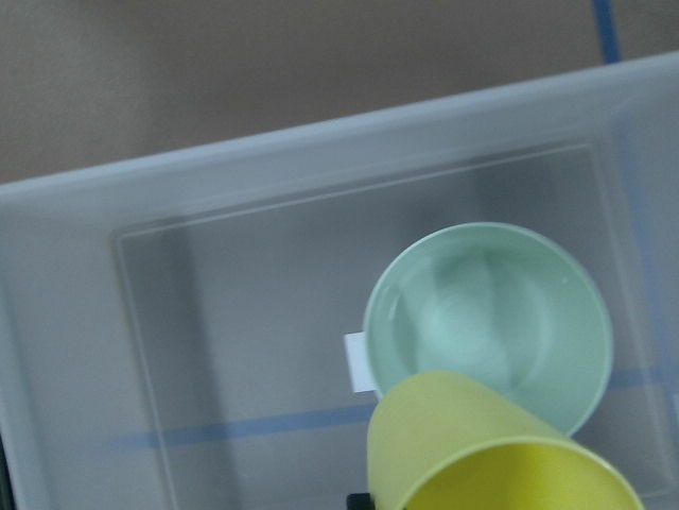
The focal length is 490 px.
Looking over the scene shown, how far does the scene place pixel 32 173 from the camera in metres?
0.296

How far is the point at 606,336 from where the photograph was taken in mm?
240

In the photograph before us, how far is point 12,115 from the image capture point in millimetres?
296

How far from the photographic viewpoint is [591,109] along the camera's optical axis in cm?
24.4

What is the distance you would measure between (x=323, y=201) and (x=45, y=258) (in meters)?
0.146

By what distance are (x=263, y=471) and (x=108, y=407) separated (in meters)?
0.094

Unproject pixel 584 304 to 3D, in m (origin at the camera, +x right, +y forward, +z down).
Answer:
(0.124, 0.250, 0.024)

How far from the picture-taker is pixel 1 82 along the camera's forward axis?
11.67 inches

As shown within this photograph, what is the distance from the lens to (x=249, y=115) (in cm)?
29.3

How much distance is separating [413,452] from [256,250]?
0.174 metres

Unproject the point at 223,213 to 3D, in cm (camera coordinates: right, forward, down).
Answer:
(-6.9, 29.3, -2.7)

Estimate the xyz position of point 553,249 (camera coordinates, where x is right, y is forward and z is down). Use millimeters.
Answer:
(105, 244, -4)

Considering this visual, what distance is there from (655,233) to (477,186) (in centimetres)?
9.5

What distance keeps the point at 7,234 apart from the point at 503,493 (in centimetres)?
23.4

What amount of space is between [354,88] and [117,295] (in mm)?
185

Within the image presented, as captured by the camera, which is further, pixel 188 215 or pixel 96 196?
pixel 188 215

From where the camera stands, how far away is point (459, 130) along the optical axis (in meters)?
0.230

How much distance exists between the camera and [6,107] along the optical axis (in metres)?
0.296

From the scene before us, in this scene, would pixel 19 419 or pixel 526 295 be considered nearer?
pixel 19 419

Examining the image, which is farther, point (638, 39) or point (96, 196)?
point (638, 39)

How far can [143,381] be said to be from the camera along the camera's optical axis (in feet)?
0.952
